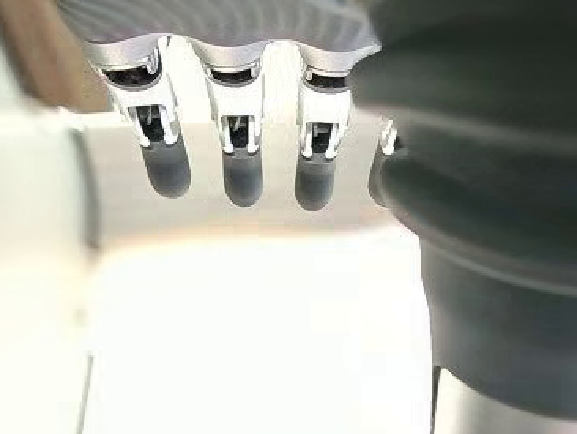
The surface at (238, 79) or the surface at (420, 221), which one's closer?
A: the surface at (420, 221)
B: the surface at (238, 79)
A: the surface at (420, 221)
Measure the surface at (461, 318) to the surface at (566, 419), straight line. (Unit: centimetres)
1.9 cm
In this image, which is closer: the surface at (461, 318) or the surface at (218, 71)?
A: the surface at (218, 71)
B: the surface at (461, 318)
B: the surface at (461, 318)
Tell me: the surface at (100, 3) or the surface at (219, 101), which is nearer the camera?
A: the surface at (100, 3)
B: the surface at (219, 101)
A: the surface at (100, 3)
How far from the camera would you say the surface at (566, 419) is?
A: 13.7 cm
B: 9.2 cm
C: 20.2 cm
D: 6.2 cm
D: 6.2 cm
